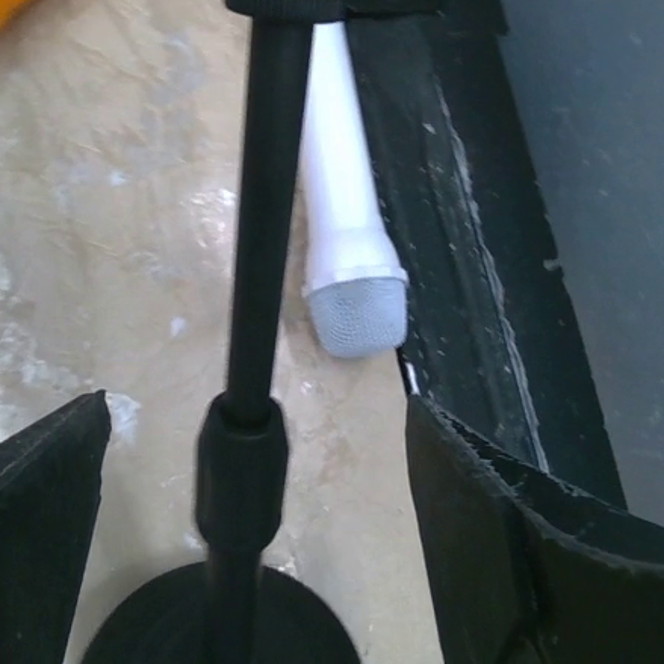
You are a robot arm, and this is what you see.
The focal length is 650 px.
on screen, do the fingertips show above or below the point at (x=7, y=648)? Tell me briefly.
In the 2D image, the fingertips are above the point at (x=7, y=648).
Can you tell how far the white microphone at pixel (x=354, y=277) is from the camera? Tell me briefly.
Approximately 28.7 cm.
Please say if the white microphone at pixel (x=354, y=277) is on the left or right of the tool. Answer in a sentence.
That's right.
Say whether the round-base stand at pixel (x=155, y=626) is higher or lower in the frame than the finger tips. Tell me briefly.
The round-base stand at pixel (x=155, y=626) is lower in the frame.
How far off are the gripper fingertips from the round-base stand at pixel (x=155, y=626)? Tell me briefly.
About 16.4 cm from the round-base stand.
